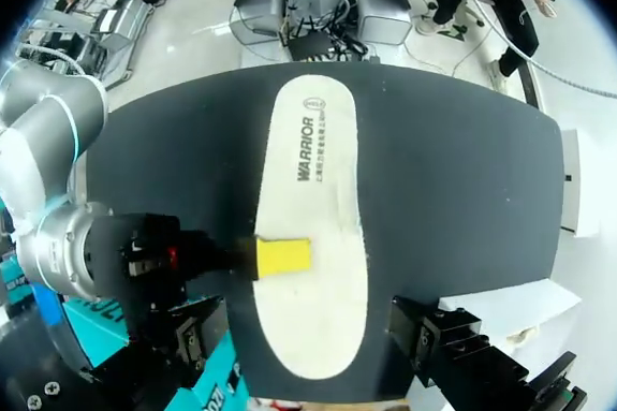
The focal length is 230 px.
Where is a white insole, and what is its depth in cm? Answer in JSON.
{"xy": [313, 311], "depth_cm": 15.8}
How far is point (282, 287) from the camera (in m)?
0.158
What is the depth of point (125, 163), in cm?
34.5
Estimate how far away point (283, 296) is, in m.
0.158
